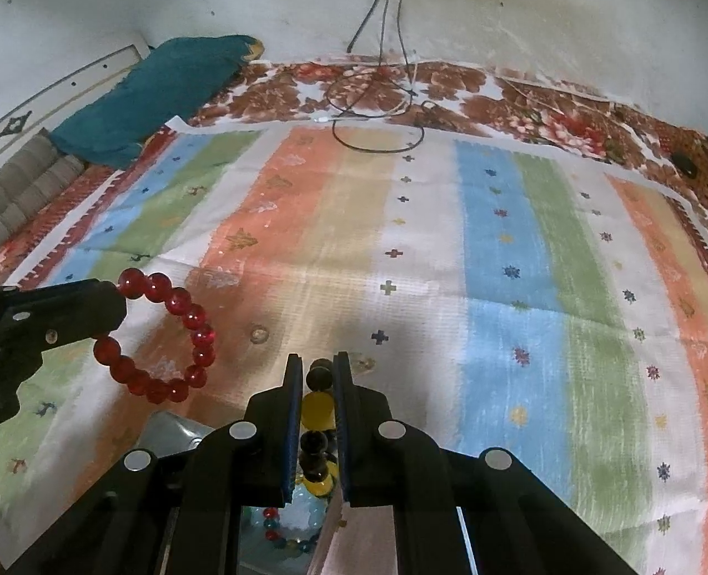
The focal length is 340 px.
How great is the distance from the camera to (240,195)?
0.48 metres

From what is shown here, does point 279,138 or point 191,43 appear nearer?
point 279,138

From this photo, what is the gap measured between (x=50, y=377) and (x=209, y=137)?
577 millimetres

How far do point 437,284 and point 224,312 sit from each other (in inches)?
8.92

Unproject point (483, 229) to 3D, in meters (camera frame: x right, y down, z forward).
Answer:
(0.170, -0.074, 0.418)

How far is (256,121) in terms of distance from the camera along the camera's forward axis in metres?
0.68

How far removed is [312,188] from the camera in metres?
0.48

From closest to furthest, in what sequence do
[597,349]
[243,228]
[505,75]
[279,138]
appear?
[597,349] < [243,228] < [279,138] < [505,75]

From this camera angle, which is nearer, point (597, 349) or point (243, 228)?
point (597, 349)

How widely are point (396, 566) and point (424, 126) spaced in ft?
2.30

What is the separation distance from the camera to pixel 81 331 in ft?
0.30

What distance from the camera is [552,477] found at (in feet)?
0.71

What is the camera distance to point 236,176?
517 millimetres

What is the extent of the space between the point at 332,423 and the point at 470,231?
0.36 meters

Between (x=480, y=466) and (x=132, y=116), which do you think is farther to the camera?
(x=132, y=116)

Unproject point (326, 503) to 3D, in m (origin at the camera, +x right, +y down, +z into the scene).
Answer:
(-0.017, 0.159, 0.215)

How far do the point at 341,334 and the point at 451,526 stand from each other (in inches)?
10.85

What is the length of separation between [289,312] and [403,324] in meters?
0.12

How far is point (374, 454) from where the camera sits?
7.5 cm

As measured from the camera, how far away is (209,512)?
0.163 ft

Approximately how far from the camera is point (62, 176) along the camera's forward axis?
0.56 meters

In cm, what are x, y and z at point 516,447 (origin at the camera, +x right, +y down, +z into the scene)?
(13.8, 13.2, 24.0)

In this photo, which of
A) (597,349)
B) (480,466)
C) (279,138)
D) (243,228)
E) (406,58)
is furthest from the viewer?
(406,58)
